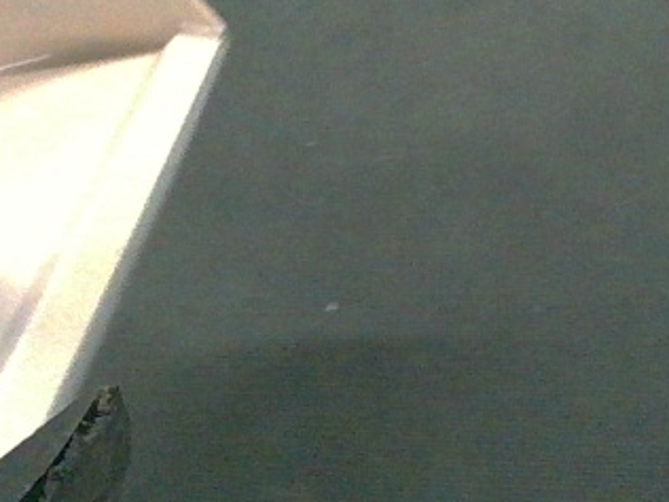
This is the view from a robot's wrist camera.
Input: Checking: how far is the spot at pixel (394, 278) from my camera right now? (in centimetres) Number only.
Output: 43.8
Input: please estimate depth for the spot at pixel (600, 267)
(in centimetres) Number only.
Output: 41.4
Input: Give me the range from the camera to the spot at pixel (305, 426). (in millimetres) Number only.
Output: 393
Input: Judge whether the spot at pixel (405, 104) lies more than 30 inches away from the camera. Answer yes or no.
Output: no
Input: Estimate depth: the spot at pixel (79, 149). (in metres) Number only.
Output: 0.276
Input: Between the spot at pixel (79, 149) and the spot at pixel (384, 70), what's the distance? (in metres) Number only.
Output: 0.320
